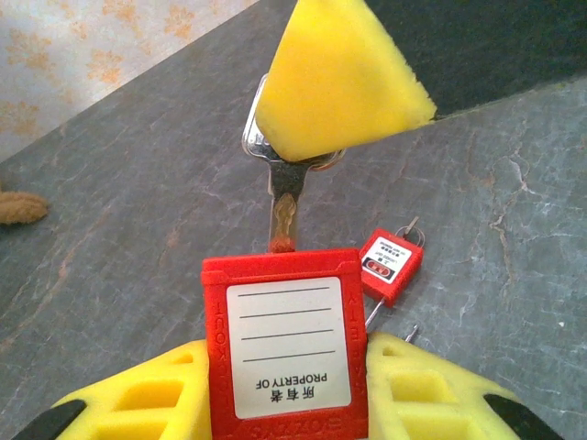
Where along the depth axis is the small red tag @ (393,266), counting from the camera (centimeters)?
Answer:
25.2 centimeters
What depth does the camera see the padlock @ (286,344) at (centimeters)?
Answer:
7.5 centimeters
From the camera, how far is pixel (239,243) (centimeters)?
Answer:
32.1 centimeters
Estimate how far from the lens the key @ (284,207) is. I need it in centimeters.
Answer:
8.6 centimeters
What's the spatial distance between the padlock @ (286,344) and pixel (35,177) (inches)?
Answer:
20.2 inches
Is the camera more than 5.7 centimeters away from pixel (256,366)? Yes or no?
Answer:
Yes
